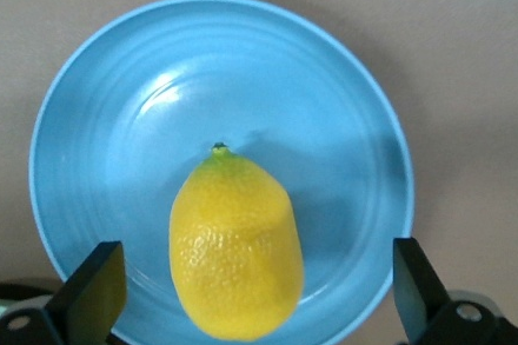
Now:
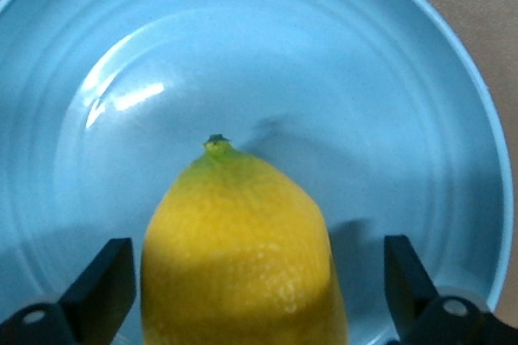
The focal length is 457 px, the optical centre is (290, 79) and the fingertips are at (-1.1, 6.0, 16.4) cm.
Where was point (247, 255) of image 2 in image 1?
[236, 219]
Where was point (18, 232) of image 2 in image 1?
[80, 187]
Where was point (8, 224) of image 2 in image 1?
[74, 180]
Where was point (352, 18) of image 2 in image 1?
[312, 64]
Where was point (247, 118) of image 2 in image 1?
[241, 129]
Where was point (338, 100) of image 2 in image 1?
[303, 119]
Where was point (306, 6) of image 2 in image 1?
[282, 55]
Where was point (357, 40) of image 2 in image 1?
[316, 79]
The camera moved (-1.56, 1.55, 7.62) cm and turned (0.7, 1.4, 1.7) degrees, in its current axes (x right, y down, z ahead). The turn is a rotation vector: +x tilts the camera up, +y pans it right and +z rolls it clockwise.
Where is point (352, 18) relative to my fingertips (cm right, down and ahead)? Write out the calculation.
Match in image 1: (312, 64)
Lens distortion: small
Corrected for the turn = (312, 64) rotated by (-0.7, -1.4, -1.7) degrees = (300, 69)
Shift in x = 300 - 352 = -52 px
Pixels from centre = 300 - 290 = 10 px
Depth = (focal length * move right - pixels from centre * move ahead) / shift = (457 * (-1.56) - 10 * 7.62) / (-52) = (-712.92 - 76.2) / (-52) = -789.12 / (-52) = 15.2 cm
Right of the camera = (x - centre x) * depth / focal length = (352 - 290) * 15.2 / 457 = 2.1 cm
Down from the camera = (y - centre y) * depth / focal length = (18 - 79) * 15.2 / 457 = -2.0 cm
From the fingertips = (right, down, depth) - fingertips = (2.1, -2.0, 15.2) - (-1.1, 6.0, 16.4) = (3.2, -8.0, -1.2) cm
Would the fingertips close on that exact spot? no
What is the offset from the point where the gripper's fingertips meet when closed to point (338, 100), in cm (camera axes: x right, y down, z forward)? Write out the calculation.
Match in image 1: (303, 119)
Lens distortion: small
Corrected for the turn = (303, 119) rotated by (-0.7, -1.4, -1.7) degrees = (293, 124)
Shift in x = 293 - 338 = -45 px
Pixels from centre = 293 - 290 = 3 px
Depth = (focal length * move right - pixels from centre * move ahead) / shift = (457 * (-1.56) - 3 * 7.62) / (-45) = (-712.92 - 22.86) / (-45) = -735.78 / (-45) = 16.4 cm
Right of the camera = (x - centre x) * depth / focal length = (338 - 290) * 16.4 / 457 = 1.7 cm
Down from the camera = (y - centre y) * depth / focal length = (100 - 79) * 16.4 / 457 = 0.8 cm
From the fingertips = (right, down, depth) - fingertips = (1.7, 0.8, 16.4) - (-1.1, 6.0, 16.4) = (2.8, -5.2, 0.0) cm
Would the fingertips close on that exact spot? no
